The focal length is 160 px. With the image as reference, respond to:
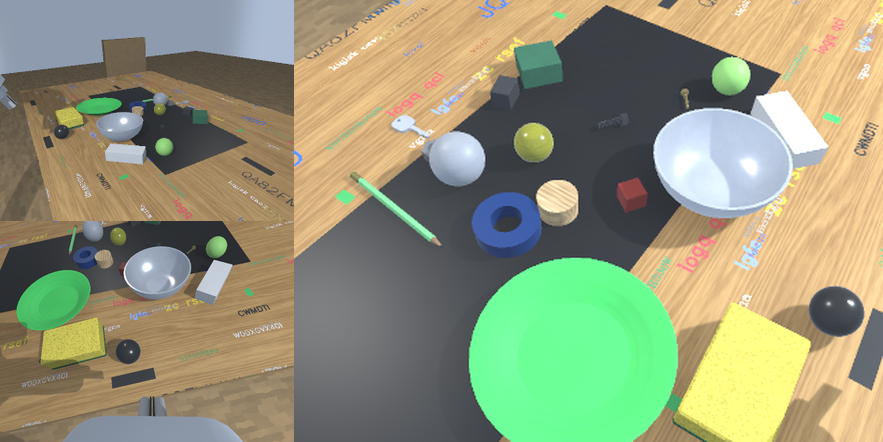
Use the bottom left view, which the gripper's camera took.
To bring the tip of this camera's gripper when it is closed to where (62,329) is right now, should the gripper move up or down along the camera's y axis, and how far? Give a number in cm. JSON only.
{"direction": "up", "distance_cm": 6.6}

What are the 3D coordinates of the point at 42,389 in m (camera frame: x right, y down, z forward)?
(-0.187, 0.104, 0.285)

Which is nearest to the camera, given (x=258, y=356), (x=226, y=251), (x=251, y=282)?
(x=258, y=356)

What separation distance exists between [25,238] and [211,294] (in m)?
0.628

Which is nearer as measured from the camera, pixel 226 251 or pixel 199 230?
pixel 226 251

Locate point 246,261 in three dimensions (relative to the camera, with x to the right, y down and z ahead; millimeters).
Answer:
(229, -162, 368)

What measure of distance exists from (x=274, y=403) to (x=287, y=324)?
2.186 ft

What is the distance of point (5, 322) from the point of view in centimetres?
37.1

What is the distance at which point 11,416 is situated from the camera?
0.270 m

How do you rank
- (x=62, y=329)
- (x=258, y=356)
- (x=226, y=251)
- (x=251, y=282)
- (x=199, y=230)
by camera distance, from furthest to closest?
(x=199, y=230) > (x=226, y=251) > (x=251, y=282) > (x=62, y=329) > (x=258, y=356)

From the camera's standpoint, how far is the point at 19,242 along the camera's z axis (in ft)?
1.742

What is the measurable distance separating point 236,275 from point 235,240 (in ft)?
0.403

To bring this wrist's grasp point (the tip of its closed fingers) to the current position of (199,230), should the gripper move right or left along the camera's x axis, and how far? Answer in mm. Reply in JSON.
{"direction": "right", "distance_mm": 141}

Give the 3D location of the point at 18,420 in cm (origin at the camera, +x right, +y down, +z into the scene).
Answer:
(-21.3, 14.8, 26.5)

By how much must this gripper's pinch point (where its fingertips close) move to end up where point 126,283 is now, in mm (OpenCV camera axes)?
(-54, -176, 254)

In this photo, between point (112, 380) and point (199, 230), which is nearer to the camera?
point (112, 380)

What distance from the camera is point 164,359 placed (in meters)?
0.284

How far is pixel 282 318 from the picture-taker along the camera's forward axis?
29.3 centimetres

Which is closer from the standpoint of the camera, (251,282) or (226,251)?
(251,282)

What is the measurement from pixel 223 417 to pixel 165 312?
679 millimetres

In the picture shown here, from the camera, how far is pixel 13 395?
287mm

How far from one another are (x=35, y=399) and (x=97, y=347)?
14.2cm

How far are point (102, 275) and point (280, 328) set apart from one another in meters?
0.395

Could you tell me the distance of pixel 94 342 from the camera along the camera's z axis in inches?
10.90

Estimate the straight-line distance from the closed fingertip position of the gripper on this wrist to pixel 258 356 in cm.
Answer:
22.9

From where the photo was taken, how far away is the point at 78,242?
1.599ft

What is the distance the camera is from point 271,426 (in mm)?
703
